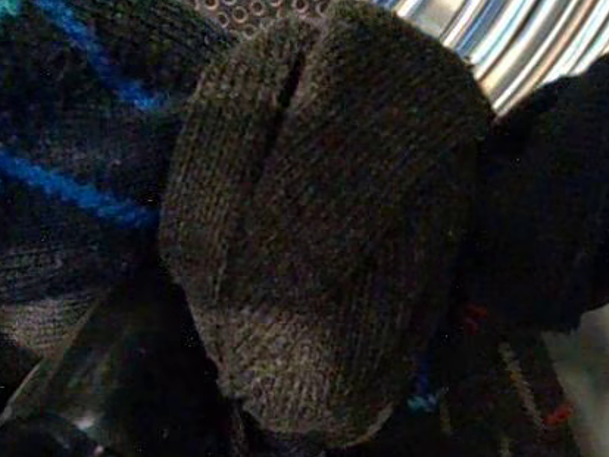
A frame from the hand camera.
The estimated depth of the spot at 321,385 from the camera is 59 millimetres.
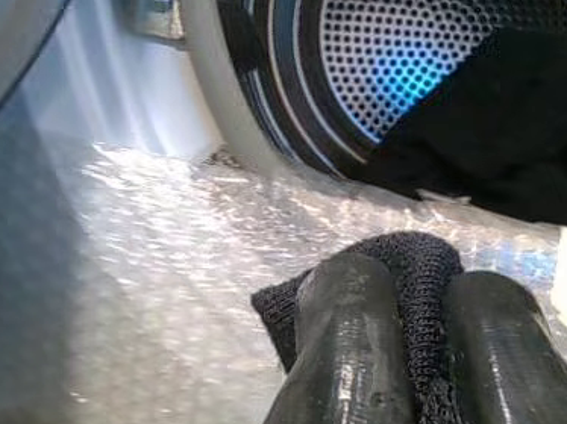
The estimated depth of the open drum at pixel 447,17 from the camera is 789 millimetres.
